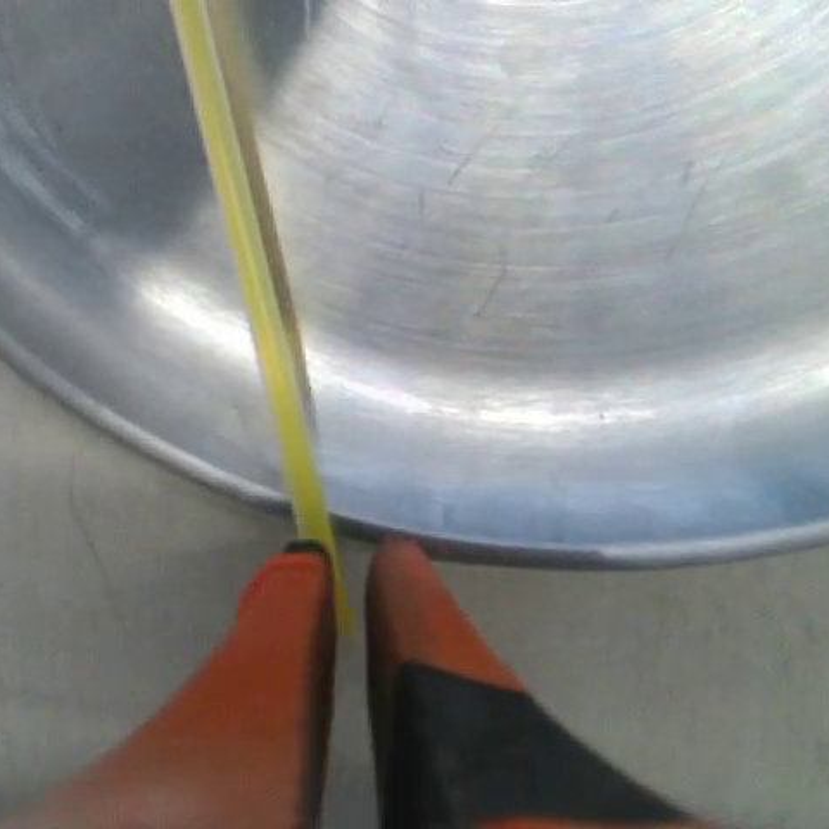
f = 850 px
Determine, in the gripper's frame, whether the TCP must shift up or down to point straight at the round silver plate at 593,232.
up

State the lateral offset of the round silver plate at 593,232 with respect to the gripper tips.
3.6cm right

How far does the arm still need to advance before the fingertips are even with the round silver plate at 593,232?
~2.7cm

